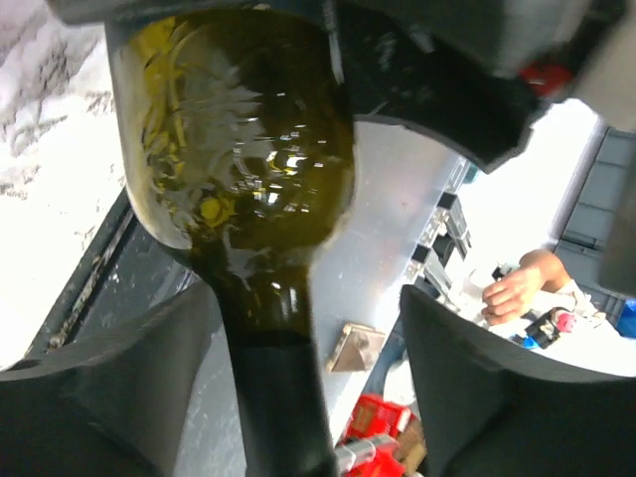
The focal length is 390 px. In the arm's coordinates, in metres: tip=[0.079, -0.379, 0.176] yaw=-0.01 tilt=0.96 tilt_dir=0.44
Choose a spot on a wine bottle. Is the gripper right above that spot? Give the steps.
Wine bottle: pixel (235, 116)
Going straight down, the gripper lands at: (100, 195)
Gap right in the image ≈ -0.027 m, ignoring height (the point only appears right of the landing spot because of the viewpoint)
Gap up in the image ≈ 0.071 m
Image right, in the arm's axes = (cos(yaw), sin(yaw)) = (cos(-0.01), sin(-0.01)) = (1.000, -0.010)
Image up, in the arm's axes = (-sin(yaw), cos(yaw)) = (0.010, 1.000)
Move = gap right · image right + gap up · image up = -0.027 · (1.000, -0.010) + 0.071 · (0.010, 1.000) = (-0.026, 0.071) m
New position = tip + move = (0.079, -0.379) + (-0.026, 0.071) = (0.053, -0.308) m
Length of the move = √((-0.026)² + 0.071²) = 0.076 m
Lined up (within 0.02 m)? 0.076 ≥ 0.02, so no
